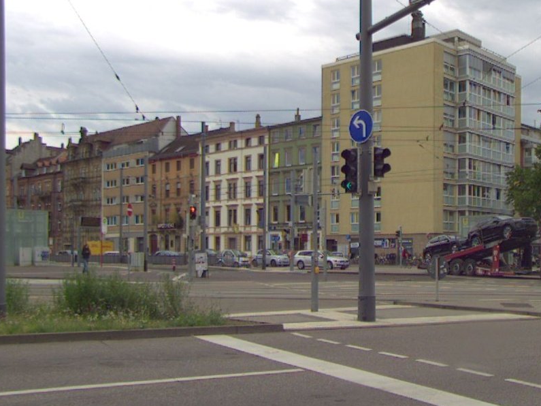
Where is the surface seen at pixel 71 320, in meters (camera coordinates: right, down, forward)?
(-2.92, 1.66, 9.91)

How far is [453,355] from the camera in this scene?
845cm

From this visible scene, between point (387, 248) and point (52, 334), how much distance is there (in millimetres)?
64122

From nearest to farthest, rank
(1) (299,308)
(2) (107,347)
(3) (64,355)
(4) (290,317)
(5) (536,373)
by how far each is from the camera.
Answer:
(5) (536,373), (3) (64,355), (2) (107,347), (4) (290,317), (1) (299,308)

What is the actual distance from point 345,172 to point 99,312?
5.03 metres

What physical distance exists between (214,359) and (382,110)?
224ft

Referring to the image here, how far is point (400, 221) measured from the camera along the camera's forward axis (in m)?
71.6

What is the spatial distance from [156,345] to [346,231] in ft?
196

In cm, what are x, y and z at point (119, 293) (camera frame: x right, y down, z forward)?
(-268, 157, 1203)

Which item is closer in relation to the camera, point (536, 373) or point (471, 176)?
point (536, 373)

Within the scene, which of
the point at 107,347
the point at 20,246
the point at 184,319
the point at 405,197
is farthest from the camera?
the point at 405,197

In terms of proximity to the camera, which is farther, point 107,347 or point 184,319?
point 184,319

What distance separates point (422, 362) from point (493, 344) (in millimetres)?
2020

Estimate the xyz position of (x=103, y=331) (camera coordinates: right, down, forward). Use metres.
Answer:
(-2.41, 1.79, 9.72)

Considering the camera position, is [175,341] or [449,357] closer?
[449,357]

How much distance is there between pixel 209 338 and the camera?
31.7ft

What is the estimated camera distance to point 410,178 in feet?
233

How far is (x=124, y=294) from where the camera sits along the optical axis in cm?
1226

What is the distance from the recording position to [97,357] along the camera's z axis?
7.98 meters

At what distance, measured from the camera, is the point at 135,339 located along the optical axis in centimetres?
935

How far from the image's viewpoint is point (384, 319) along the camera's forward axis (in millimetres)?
11922

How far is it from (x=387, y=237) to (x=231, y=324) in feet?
209

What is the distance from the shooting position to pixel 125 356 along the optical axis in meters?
8.00
